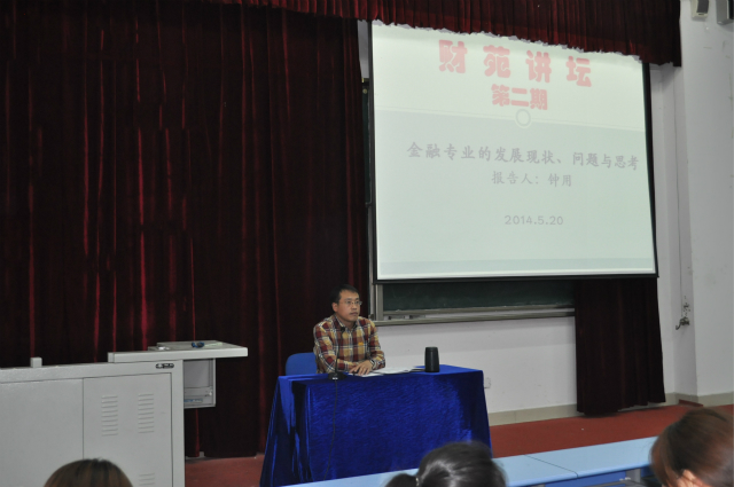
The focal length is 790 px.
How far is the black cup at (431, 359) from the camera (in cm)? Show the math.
Edge pixels: (432, 346), (432, 372)
Physical size: about 16.2 cm
Apparent size = 372 - 346 = 26 px
Depth = focal length * physical size / apparent size = 790 * 16.2 / 26 = 492.2 cm
